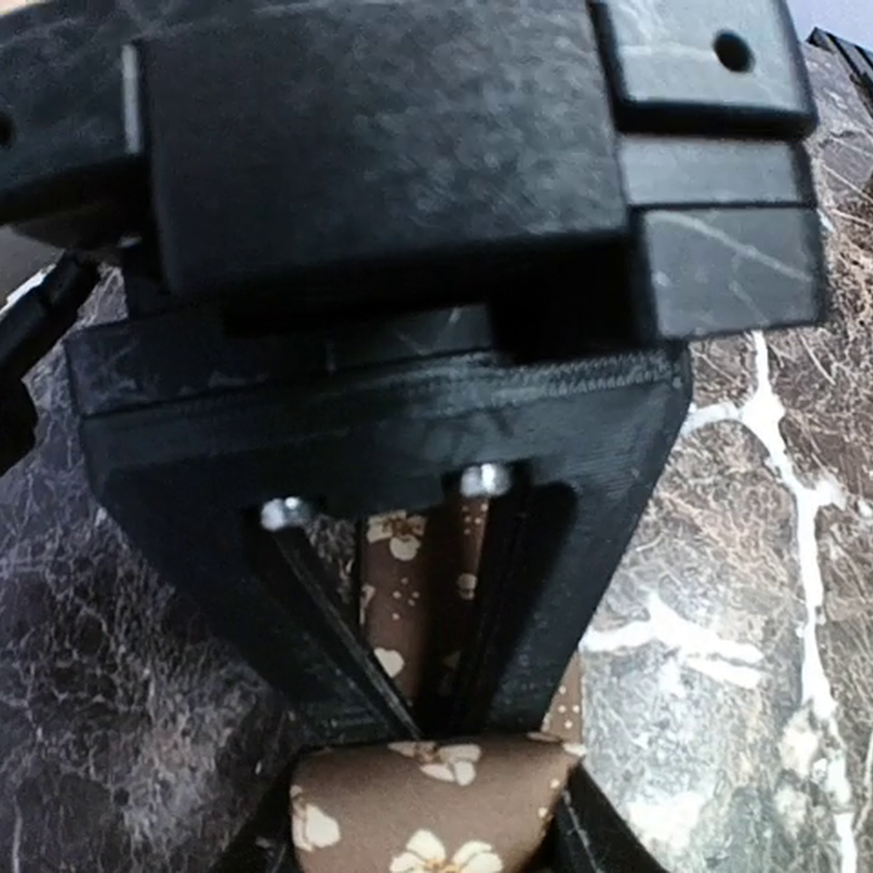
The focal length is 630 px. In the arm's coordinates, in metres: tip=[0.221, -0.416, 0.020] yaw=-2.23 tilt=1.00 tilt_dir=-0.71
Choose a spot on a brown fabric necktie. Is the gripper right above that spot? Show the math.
Brown fabric necktie: pixel (462, 804)
Spot straight below the gripper: (432, 769)
Offset right in the image ≈ 0.002 m
Offset up in the image ≈ -0.006 m
Image right, in the arm's axes = (cos(yaw), sin(yaw)) = (cos(-2.23), sin(-2.23)) = (-0.612, -0.790)
Image up, in the arm's axes = (-sin(yaw), cos(yaw)) = (0.790, -0.612)
Move = offset right × image right + offset up × image up = 0.002 × (-0.612, -0.790) + (-0.006) × (0.790, -0.612) = (-0.006, 0.002) m
New position = tip + move = (0.221, -0.416) + (-0.006, 0.002) = (0.215, -0.414) m
Distance to move = √((-0.006)² + 0.002²) = 0.006 m
Lined up (within 0.02 m)? 0.006 < 0.02, so yes
